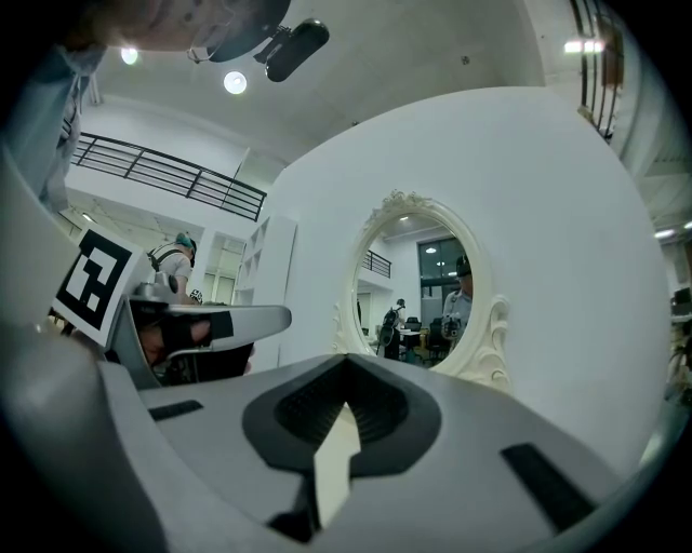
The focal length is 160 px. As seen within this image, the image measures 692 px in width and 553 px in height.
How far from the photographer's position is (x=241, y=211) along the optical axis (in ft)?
9.932

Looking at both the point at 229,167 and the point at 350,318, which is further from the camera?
the point at 229,167

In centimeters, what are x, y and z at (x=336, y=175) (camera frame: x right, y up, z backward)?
(-6.1, 70.5, -109.4)

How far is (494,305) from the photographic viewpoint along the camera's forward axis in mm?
301

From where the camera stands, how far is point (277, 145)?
3.783 m

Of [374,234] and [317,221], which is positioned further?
[317,221]

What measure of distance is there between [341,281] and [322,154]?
1.487 metres

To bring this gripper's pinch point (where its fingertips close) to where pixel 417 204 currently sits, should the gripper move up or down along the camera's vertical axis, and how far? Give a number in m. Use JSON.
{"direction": "up", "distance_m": 0.285}

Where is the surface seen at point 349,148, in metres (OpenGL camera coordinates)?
(0.036, 0.955, -1.087)

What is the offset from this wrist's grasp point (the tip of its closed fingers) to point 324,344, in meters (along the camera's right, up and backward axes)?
(-0.092, -0.304, -0.644)

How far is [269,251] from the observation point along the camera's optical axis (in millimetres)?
1193

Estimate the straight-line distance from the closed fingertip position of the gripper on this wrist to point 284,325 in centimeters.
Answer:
5.7

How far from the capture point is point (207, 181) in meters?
2.507

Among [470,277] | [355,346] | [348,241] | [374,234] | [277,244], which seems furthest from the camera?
[277,244]

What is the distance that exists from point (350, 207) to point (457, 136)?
61.8 cm

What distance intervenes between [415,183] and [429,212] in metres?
0.189

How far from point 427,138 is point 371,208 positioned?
0.439m

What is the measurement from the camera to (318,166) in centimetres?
143.9

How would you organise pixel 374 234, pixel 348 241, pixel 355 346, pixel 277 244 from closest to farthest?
pixel 355 346
pixel 374 234
pixel 348 241
pixel 277 244

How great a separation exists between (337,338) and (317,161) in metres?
1.707

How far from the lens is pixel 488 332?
0.302 meters

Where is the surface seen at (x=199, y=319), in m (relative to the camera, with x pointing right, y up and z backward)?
(-0.102, -0.034, -0.088)

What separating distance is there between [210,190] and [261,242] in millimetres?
2833

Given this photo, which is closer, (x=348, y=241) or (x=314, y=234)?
(x=348, y=241)

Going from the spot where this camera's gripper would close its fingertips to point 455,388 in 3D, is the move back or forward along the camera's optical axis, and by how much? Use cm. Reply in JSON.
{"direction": "back", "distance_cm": 5.2}

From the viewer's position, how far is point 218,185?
2649 millimetres

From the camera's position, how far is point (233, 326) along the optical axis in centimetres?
10.1
